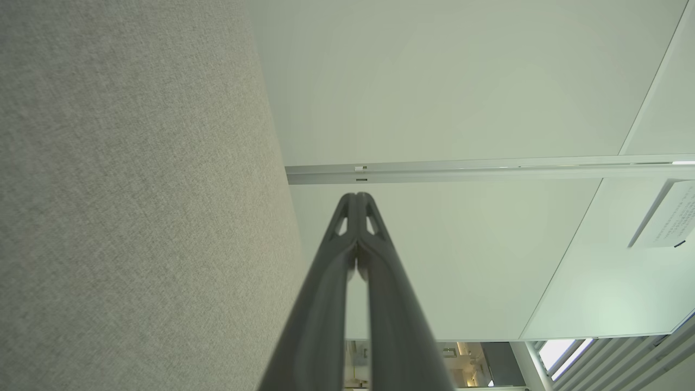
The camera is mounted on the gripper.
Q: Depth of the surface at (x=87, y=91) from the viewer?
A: about 133 mm
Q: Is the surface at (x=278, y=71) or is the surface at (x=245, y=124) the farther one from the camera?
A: the surface at (x=278, y=71)
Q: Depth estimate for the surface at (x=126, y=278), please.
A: about 154 mm
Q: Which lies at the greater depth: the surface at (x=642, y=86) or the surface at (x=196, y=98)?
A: the surface at (x=642, y=86)
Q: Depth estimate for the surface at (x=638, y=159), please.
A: about 700 mm
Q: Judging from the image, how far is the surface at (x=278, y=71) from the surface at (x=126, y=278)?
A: about 608 mm
